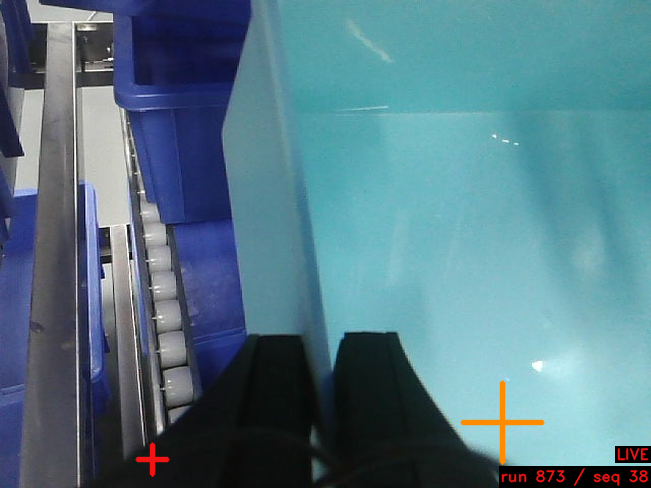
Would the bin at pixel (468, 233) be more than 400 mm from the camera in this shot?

no

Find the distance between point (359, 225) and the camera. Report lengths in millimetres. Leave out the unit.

230

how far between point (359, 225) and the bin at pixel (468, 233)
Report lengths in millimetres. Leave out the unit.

51

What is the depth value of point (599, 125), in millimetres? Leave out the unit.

279

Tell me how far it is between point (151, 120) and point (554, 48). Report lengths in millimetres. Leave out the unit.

316

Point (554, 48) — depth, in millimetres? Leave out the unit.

244

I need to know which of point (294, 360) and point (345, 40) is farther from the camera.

point (345, 40)

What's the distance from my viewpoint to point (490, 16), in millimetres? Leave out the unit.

224

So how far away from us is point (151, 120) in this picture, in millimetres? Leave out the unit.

431

